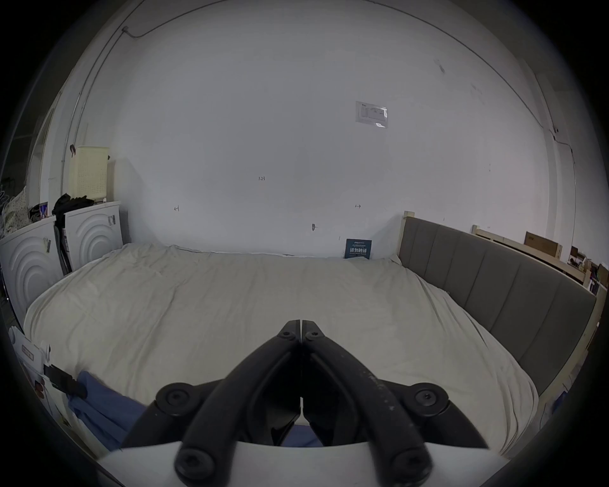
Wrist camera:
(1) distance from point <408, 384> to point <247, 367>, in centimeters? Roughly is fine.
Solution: ~43 centimeters.
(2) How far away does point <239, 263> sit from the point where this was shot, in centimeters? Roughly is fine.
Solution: ~91 centimeters.
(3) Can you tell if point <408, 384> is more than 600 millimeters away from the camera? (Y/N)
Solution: N.
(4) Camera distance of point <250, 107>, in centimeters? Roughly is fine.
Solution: ~92 centimeters.
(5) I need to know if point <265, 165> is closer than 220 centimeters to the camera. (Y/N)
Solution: Y.
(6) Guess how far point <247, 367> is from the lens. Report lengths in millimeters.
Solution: ~60 millimeters.
